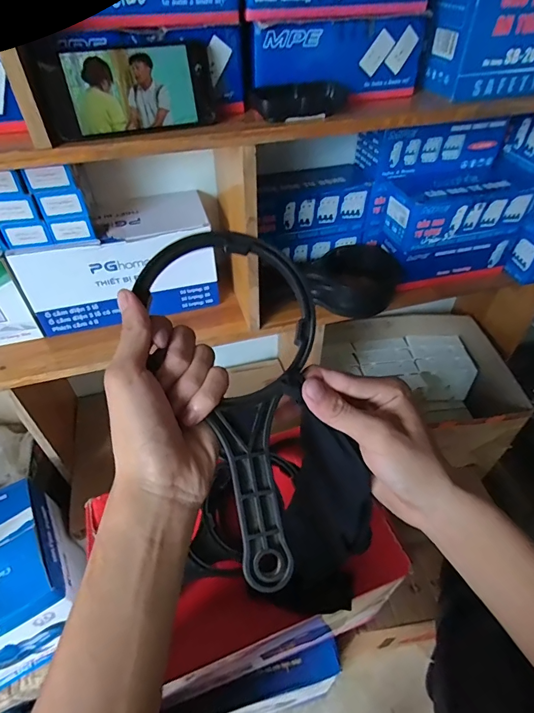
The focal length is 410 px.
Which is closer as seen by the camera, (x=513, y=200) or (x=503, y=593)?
(x=503, y=593)

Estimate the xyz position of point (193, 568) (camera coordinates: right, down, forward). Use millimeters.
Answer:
(-84, 243, 470)

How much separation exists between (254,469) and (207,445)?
35 millimetres

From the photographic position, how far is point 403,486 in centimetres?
28.2

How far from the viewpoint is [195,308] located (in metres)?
0.697

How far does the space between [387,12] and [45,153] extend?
40.5 cm

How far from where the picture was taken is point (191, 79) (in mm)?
437

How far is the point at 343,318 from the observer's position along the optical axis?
69.4cm

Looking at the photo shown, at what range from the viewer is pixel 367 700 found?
85.6 cm

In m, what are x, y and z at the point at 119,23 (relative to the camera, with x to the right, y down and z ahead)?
(-0.147, -0.333, 0.409)

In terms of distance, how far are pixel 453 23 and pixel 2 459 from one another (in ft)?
3.276

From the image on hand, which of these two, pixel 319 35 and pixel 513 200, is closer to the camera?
pixel 319 35

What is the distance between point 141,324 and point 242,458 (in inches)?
4.35

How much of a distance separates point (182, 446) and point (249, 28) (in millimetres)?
457

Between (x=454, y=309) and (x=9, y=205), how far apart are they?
0.970m

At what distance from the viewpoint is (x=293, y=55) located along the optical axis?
1.544 feet

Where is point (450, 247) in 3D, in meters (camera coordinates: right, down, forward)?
(0.309, -0.184, 0.689)

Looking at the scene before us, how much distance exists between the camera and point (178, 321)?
0.693 metres

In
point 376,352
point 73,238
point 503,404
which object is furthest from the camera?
point 376,352

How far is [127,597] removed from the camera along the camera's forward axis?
0.224 m

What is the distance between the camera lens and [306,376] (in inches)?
11.36

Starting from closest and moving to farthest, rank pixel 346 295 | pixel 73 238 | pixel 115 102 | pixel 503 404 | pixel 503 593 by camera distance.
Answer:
pixel 503 593
pixel 115 102
pixel 73 238
pixel 346 295
pixel 503 404

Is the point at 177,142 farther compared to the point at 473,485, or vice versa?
the point at 473,485
